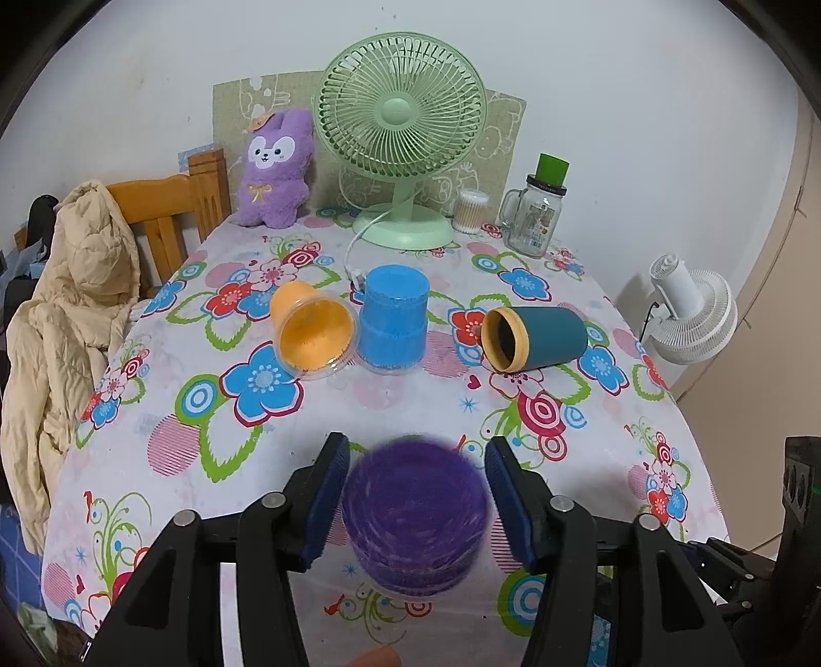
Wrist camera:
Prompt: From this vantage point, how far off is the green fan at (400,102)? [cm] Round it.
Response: 27 centimetres

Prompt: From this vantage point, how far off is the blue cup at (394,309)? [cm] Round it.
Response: 25 centimetres

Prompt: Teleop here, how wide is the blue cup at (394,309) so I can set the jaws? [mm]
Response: 57 millimetres

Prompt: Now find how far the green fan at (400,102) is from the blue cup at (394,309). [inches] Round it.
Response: 10 inches

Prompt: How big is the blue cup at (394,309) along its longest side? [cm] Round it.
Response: 10 centimetres

